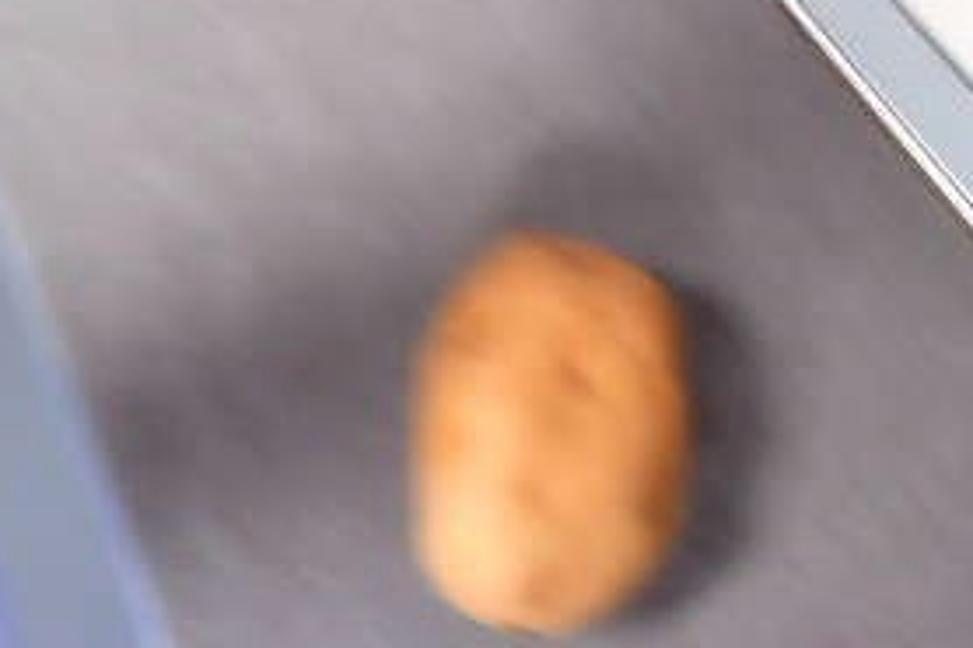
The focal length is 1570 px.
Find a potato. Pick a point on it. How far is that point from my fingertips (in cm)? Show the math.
Where the fingertips would meet: at (502, 414), depth: about 13.4 cm
Potato: at (551, 432), depth: about 35.2 cm
Forward = object depth - fingertip depth = 35.2 - 13.4 = 21.8 cm
Right of the fingertips: about 1.1 cm
Down from the fingertips: about 4.6 cm
Total distance = sqrt(forward^2 + right^2 + down^2) = sqrt(21.8^2 + 1.1^2 + 4.6^2) = 22.3 cm
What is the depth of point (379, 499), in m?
0.411
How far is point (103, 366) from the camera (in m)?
0.450
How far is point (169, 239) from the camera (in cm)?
46.1
